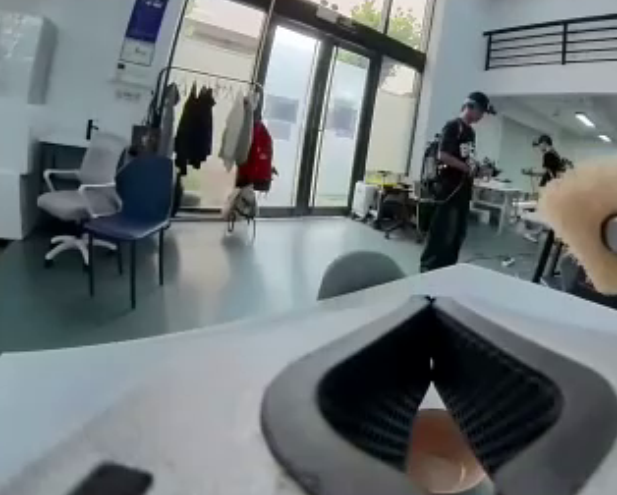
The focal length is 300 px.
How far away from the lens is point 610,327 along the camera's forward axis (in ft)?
1.555

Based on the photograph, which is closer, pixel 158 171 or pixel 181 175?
pixel 158 171

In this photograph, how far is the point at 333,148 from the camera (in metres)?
3.914

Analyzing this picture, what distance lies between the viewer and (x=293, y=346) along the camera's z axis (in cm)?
54.5

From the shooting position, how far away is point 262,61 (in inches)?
125.12

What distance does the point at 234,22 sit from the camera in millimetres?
2895

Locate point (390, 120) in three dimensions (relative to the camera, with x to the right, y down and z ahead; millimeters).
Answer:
(1122, -1843, 3992)

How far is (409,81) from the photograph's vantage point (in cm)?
388.6

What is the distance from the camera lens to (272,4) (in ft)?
9.522

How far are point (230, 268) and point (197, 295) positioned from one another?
0.477 metres

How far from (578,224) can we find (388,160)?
14.259ft

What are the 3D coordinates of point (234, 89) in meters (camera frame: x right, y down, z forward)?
(-0.898, -1.626, 3.063)

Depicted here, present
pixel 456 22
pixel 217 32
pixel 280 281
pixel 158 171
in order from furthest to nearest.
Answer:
pixel 456 22 > pixel 217 32 > pixel 280 281 > pixel 158 171

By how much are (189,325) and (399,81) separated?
4.031 m

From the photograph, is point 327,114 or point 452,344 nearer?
point 452,344

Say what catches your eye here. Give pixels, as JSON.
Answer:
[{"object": "bowl", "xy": [443, 448]}]

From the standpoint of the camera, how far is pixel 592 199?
4.89 inches

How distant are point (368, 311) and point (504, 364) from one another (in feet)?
1.979
